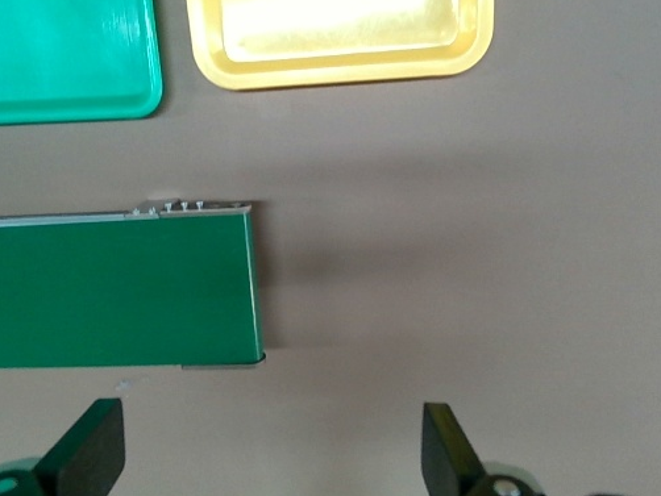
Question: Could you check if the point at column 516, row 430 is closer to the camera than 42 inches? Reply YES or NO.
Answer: YES.

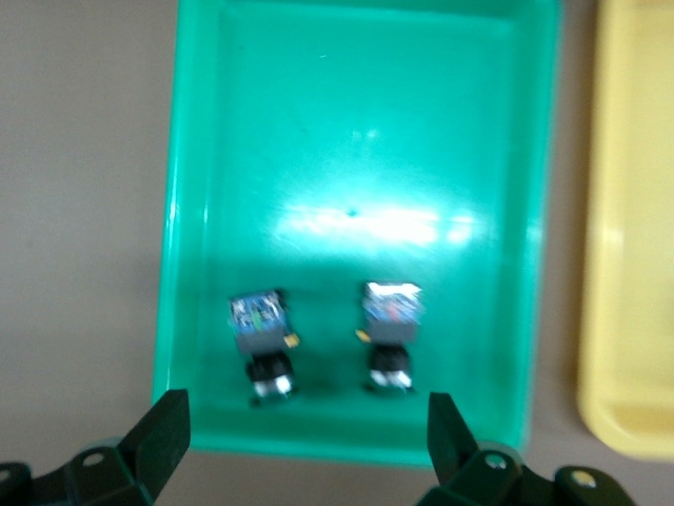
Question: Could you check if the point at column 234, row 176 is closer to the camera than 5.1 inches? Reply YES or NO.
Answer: NO.

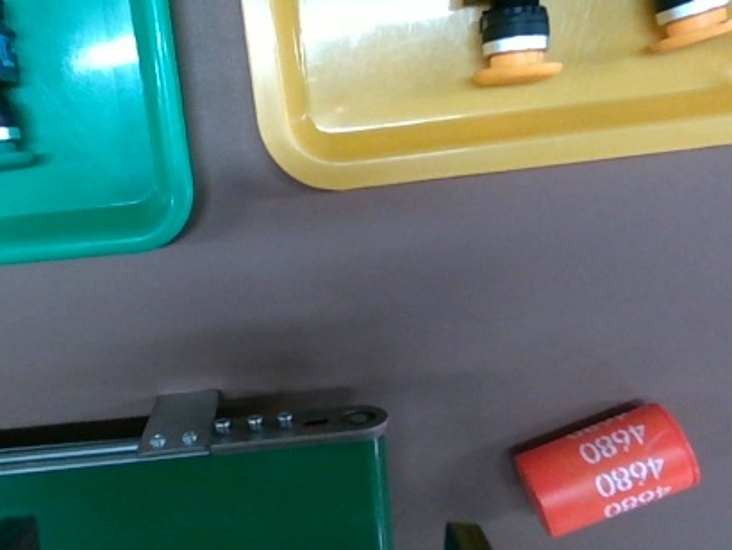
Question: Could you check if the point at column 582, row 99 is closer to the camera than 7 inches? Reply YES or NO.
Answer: NO.

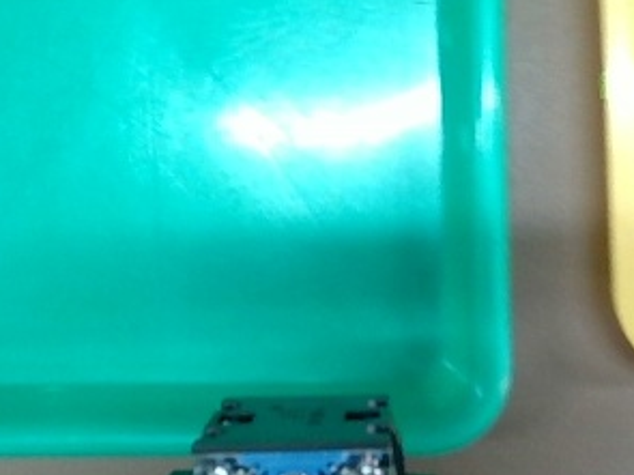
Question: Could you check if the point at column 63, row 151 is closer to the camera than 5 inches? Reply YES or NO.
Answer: NO.

